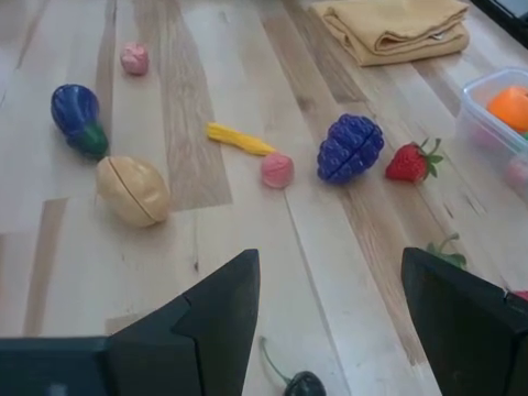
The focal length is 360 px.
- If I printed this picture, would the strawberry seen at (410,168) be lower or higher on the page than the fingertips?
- higher
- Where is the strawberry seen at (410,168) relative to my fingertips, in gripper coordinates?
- right 8.8 cm, down 2.8 cm, forward 20.8 cm
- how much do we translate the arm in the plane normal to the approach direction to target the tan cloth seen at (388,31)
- right 9.7 cm, up 9.5 cm
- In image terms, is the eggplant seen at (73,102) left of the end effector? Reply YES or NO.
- YES
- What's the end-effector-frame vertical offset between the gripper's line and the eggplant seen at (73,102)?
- up 2.9 cm
